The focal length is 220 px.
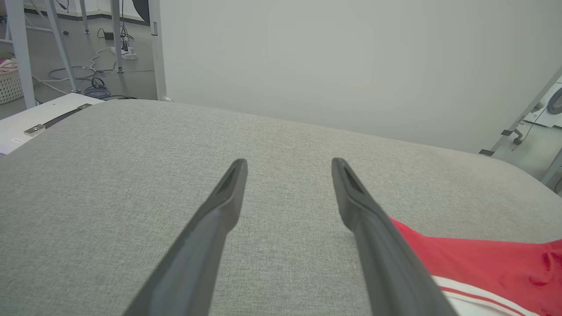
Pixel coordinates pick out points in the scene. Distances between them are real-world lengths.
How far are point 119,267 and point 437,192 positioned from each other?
0.422 meters

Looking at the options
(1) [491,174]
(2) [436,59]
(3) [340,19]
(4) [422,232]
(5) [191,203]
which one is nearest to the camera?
(5) [191,203]

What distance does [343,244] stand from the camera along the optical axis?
0.231m

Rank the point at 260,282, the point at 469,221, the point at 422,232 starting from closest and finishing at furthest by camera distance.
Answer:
the point at 260,282 < the point at 422,232 < the point at 469,221

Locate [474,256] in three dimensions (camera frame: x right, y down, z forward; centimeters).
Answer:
(22.2, 12.0, 23.3)

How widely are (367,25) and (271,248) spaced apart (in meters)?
0.589

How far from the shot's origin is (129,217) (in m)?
0.209

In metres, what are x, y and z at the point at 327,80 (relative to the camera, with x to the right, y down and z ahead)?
(0.142, -0.211, 0.637)

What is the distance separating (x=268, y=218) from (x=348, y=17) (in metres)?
0.545

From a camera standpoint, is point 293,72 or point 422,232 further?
point 293,72

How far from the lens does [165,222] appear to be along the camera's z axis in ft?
0.698

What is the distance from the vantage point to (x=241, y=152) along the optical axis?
12.64 inches

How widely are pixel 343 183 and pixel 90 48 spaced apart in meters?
2.263

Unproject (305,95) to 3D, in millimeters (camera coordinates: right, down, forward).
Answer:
(80, -173, 665)

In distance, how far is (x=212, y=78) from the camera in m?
0.641

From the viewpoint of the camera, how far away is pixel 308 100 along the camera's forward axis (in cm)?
67.5

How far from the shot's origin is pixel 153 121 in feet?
1.166

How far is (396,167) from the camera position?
1.232ft

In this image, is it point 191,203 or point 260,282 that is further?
point 191,203

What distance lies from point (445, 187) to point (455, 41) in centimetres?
46.4

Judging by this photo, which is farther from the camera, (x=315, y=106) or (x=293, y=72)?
(x=315, y=106)

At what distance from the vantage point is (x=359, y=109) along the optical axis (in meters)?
0.690

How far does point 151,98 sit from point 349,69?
1060 millimetres
